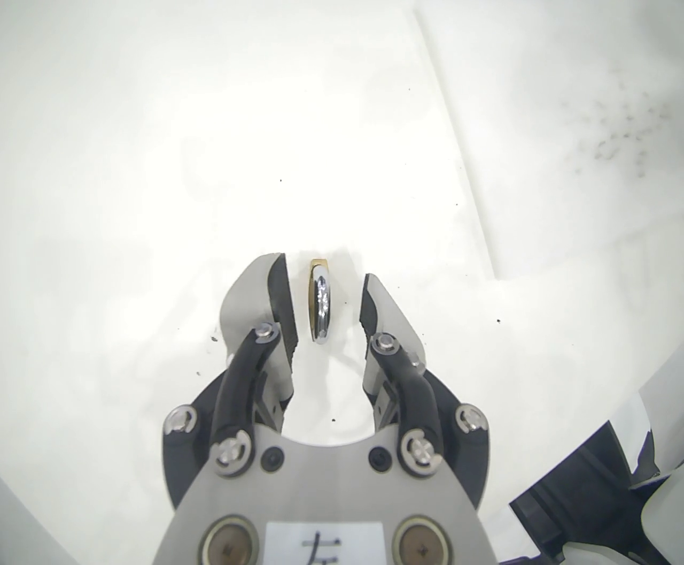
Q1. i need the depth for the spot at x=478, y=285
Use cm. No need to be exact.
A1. 18 centimeters

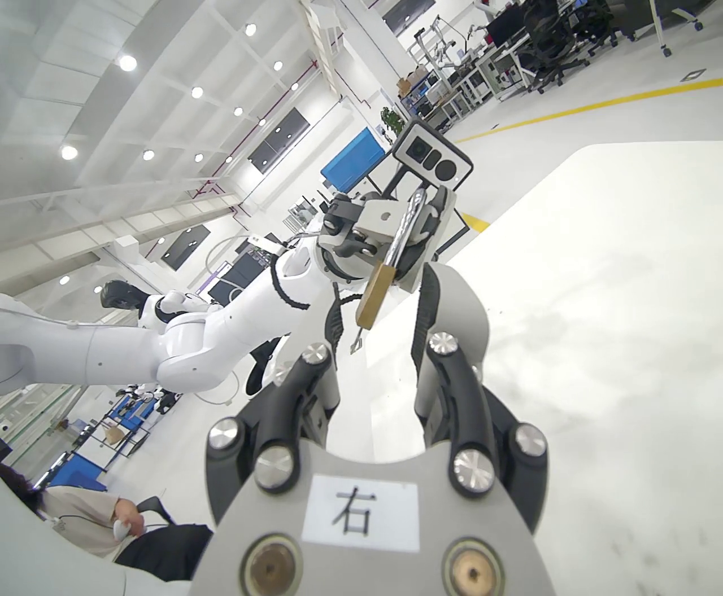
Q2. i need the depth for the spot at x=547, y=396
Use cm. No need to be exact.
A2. 25 centimeters

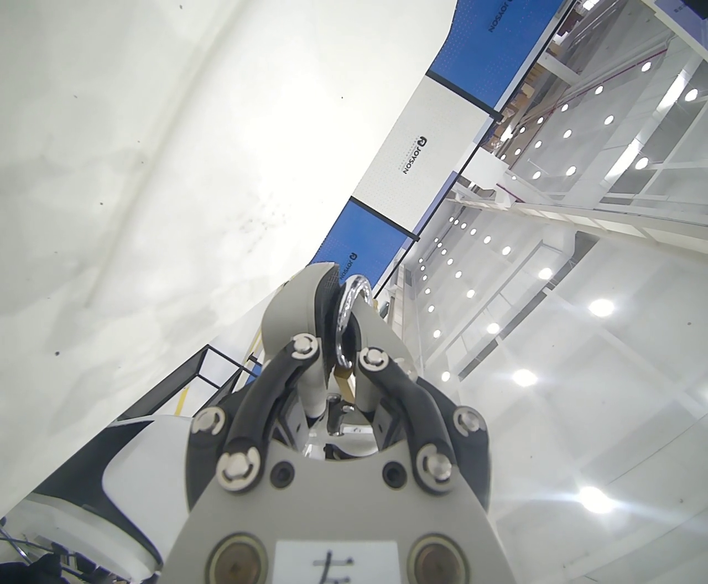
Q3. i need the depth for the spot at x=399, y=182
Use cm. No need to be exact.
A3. 301 centimeters

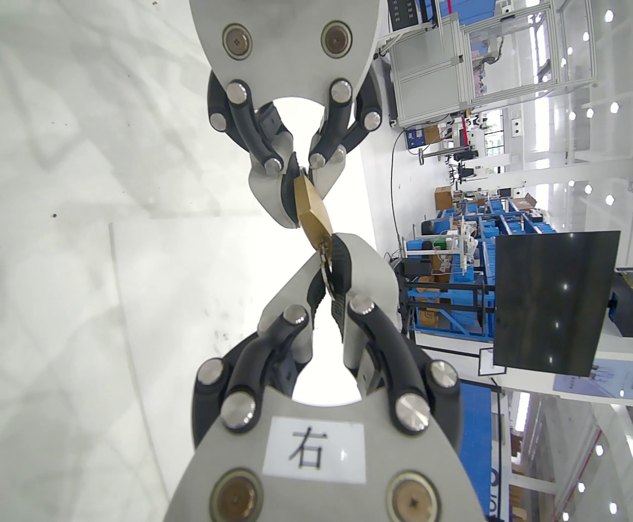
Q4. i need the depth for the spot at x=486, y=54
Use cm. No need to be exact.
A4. 242 centimeters

